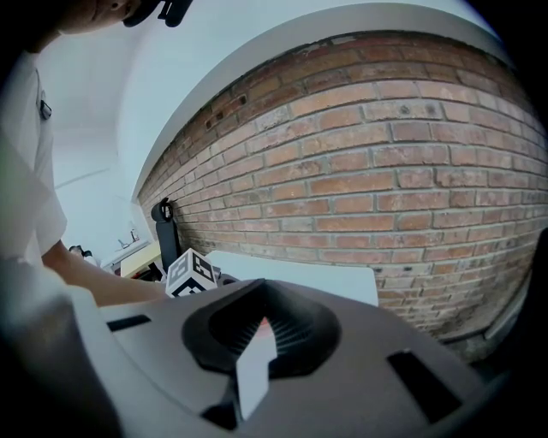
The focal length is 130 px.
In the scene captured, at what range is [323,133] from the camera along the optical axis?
29.1 centimetres

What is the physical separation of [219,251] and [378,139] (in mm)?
841

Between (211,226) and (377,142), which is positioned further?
(211,226)

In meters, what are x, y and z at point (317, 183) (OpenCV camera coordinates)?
(0.128, -0.098, 0.348)

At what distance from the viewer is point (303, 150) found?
0.332 meters

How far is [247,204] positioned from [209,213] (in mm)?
272

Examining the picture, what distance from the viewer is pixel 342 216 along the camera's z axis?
0.346m

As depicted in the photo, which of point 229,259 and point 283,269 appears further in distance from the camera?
point 229,259

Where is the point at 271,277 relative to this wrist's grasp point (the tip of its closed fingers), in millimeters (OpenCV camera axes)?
(4, 161, 334)

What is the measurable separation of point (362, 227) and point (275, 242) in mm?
308

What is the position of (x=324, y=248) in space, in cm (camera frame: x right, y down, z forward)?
(17.7, 10.1, 40.8)

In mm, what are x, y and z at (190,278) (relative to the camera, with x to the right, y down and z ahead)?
(-122, 90, 165)

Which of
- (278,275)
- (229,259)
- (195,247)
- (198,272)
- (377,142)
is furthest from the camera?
(195,247)

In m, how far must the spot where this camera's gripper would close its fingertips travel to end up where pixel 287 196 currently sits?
0.328

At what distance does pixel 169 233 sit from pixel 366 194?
1015mm

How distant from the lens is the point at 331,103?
0.248 metres

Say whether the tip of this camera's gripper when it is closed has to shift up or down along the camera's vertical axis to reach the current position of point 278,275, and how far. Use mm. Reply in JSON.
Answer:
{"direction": "down", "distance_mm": 153}

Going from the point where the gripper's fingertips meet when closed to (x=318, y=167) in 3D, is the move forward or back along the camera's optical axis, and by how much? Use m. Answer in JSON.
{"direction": "forward", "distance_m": 0.224}

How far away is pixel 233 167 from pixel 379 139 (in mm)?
467

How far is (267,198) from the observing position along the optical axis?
1.458 feet

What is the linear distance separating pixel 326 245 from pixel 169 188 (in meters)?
1.052

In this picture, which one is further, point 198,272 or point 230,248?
point 230,248

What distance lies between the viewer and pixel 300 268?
45.0 centimetres

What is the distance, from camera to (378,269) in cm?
33.7

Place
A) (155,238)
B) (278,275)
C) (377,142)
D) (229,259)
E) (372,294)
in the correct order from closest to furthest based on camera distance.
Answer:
1. (377,142)
2. (372,294)
3. (278,275)
4. (229,259)
5. (155,238)

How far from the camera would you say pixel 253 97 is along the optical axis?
12.75 inches

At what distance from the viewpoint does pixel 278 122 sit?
0.329 metres
